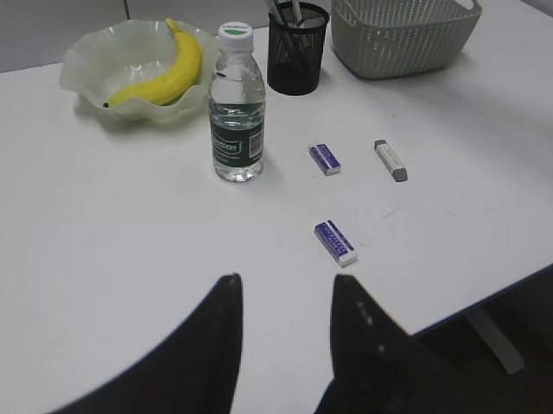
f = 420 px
| lateral correction for the blue-and-white eraser seen at (340, 249) | right |
| the blue-and-white eraser seen at (340, 249) ahead of fingertips along the gripper's pointing direction | 0.270 m |
